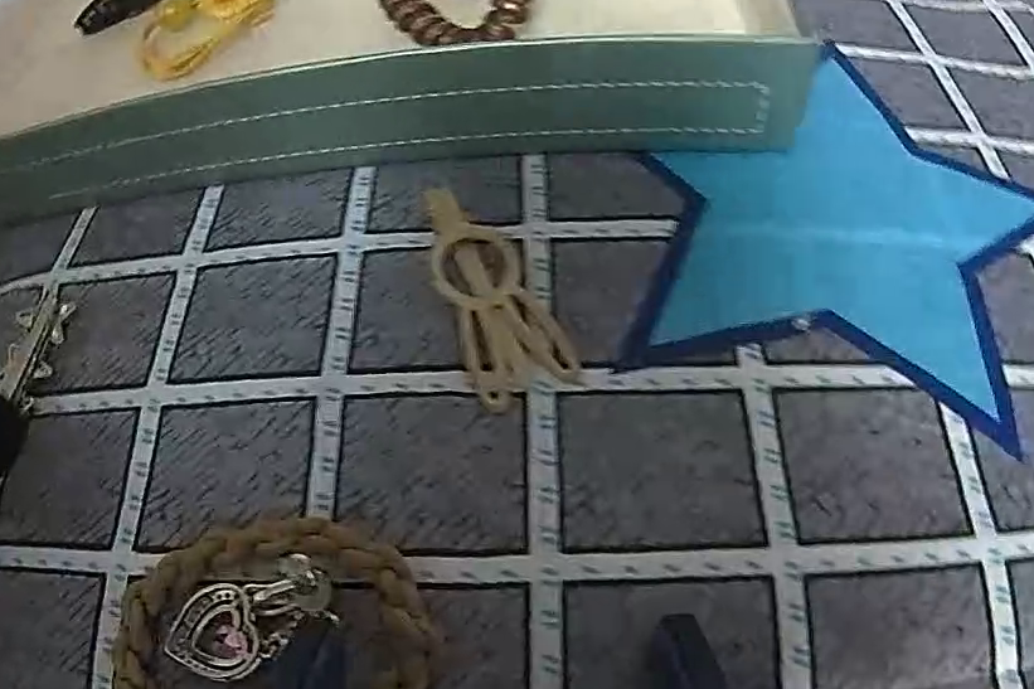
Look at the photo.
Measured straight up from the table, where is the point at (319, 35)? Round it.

It's 0.00 m up.

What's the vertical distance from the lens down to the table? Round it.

It's 0.13 m up.

